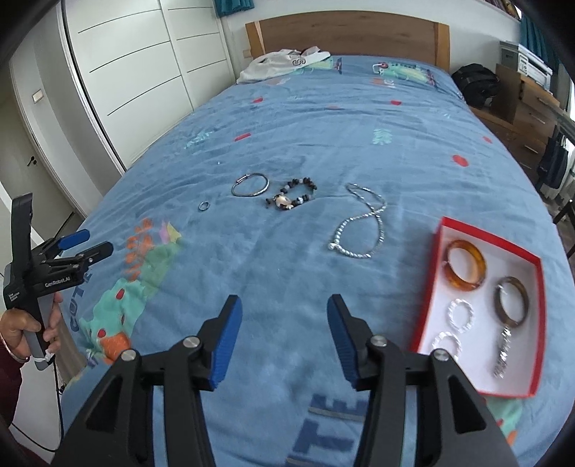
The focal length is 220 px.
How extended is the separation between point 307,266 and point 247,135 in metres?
0.43

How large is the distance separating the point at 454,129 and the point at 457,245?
49.5 centimetres

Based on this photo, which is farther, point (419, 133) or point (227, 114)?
point (227, 114)

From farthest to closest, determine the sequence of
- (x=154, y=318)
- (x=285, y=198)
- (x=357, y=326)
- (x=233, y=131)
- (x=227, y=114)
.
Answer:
(x=227, y=114) > (x=233, y=131) > (x=285, y=198) > (x=154, y=318) > (x=357, y=326)

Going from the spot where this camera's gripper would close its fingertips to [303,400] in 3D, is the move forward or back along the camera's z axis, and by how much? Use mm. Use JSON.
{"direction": "forward", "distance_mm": 50}

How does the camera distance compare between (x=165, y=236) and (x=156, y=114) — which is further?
(x=156, y=114)

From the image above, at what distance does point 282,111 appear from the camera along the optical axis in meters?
0.61

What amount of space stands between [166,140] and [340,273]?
0.82 meters

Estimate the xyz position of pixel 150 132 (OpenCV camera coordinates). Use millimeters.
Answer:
(-801, -652, 1017)

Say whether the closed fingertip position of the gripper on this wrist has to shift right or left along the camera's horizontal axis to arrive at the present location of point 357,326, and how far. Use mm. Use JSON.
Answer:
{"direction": "right", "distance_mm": 30}

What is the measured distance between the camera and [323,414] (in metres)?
0.17

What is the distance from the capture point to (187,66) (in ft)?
3.49

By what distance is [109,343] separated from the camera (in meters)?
0.23

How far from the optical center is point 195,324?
24.9cm

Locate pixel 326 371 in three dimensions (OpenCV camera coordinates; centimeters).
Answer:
(4.2, 13.1, 19.2)

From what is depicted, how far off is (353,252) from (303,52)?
57.31 inches

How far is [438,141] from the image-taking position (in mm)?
415

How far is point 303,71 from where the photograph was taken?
100.9 centimetres

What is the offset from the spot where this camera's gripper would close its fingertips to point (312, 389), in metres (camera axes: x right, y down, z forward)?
(0.026, 0.112, 0.055)

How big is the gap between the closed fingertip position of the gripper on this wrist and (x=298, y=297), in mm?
122

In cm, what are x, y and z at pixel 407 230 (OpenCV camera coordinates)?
(16.9, -1.5, 26.9)

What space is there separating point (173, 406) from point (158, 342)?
0.26 meters

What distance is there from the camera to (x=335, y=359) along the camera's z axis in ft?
0.65

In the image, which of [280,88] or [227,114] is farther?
[280,88]

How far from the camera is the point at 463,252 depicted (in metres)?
0.23

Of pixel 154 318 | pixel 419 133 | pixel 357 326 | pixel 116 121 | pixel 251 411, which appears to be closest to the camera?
pixel 357 326

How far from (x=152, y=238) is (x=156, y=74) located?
1251 mm
